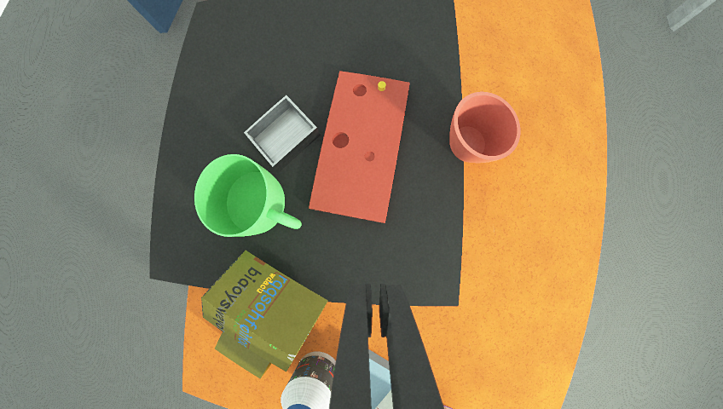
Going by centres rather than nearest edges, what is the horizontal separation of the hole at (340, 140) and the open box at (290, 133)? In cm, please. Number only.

7

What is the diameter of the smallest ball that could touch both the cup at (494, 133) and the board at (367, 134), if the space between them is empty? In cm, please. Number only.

6

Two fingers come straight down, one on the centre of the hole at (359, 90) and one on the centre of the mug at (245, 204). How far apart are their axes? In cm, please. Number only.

19

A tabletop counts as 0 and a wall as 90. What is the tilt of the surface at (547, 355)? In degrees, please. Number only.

0

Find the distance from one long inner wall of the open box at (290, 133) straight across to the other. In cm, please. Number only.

5

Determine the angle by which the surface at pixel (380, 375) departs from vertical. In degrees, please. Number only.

90

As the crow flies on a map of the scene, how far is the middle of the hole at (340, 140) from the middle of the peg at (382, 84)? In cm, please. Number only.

8

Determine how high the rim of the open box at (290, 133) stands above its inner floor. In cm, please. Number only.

3

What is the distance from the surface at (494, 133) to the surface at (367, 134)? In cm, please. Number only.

15

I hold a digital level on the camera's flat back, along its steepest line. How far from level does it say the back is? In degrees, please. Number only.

5

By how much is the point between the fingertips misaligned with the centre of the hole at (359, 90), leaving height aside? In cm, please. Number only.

21

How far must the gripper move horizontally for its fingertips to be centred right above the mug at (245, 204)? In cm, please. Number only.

16

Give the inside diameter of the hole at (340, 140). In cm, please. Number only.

2

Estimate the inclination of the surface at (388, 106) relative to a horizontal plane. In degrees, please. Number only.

0

